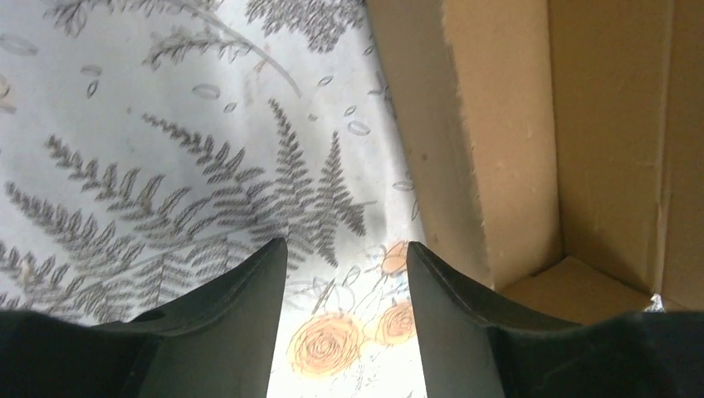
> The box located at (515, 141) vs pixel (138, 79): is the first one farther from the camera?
Yes
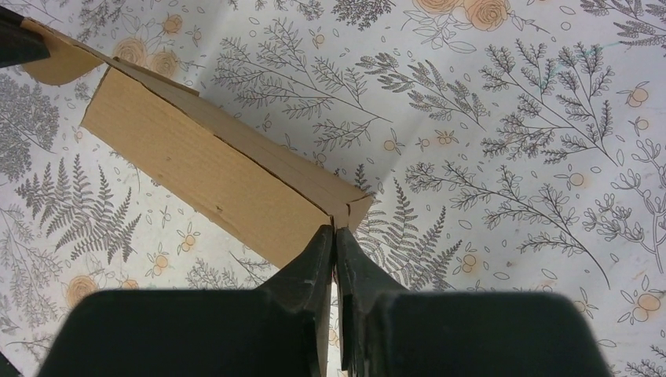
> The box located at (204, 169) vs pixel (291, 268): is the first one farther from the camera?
Yes
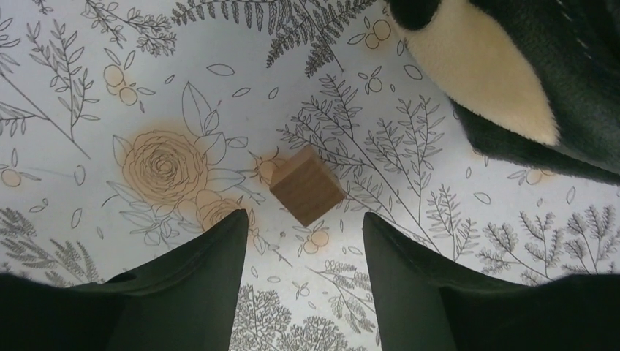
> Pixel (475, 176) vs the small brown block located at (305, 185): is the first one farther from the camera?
Yes
